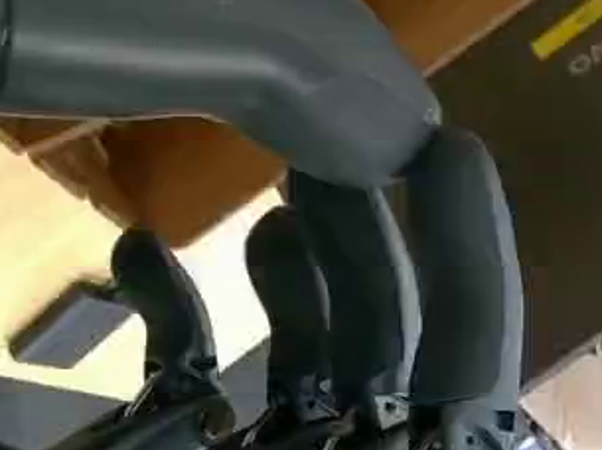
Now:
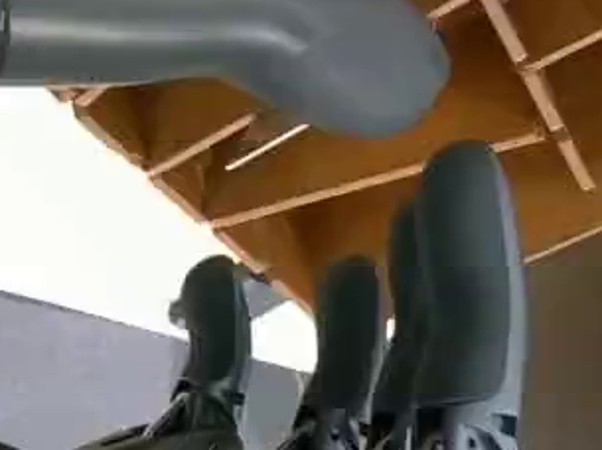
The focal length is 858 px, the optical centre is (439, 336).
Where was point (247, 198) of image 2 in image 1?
[58, 119]
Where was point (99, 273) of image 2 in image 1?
out of view
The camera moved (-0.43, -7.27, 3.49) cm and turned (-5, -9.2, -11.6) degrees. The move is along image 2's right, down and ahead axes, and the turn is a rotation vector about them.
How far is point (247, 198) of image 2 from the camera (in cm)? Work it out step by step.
In image 1: (58, 119)
Lens distortion: small
Without the rotation = (58, 119) rotated by (5, 9.2, 11.6) degrees = (260, -6)
Disparity in y = -6 - 198 = -204 px
Pixels from centre = -6 - 336 = -342 px
Depth = (focal length · move down - pixels from centre · move ahead) / disparity = (858 · (-7.27) - (-342) · 3.49) / (-204) = (-6237.66 - (-1193.58)) / (-204) = -5044.08 / (-204) = 24.7 cm
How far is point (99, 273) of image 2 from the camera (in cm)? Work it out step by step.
In image 1: out of view, so can't triangulate
Depth by eye ≈ 48.6 cm
